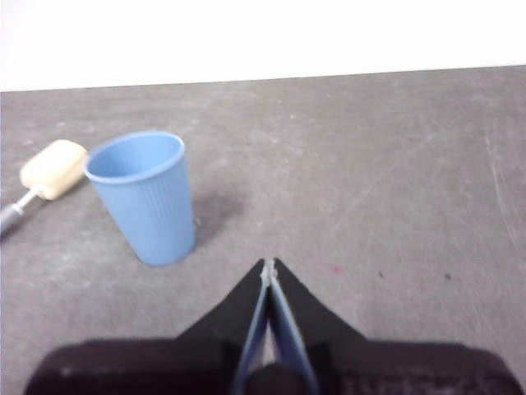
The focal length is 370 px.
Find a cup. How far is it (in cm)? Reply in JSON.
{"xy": [156, 226], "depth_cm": 29.9}
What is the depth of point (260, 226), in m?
0.375
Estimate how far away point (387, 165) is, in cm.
43.7
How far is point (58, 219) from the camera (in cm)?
42.3
